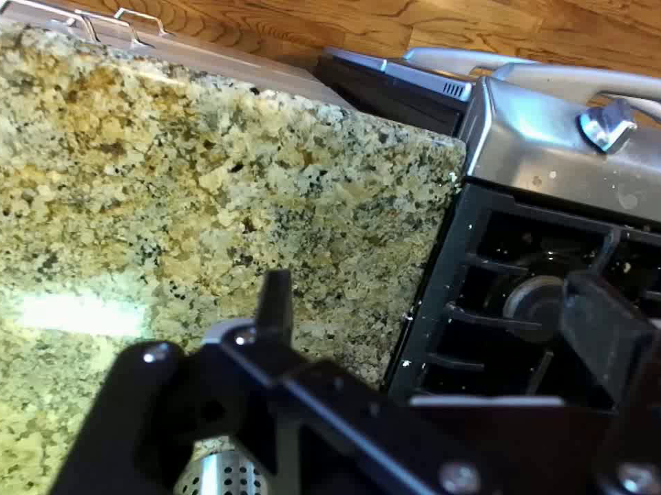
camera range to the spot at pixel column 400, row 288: 51.5 cm
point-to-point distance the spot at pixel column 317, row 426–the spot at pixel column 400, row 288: 43.5 cm
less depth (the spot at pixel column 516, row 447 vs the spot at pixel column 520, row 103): the spot at pixel column 516, row 447
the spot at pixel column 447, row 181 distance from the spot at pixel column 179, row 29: 92.9 cm
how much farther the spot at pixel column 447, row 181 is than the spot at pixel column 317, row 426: 38.4 cm
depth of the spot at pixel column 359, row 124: 43.8 cm
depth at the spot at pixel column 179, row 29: 115.4 cm
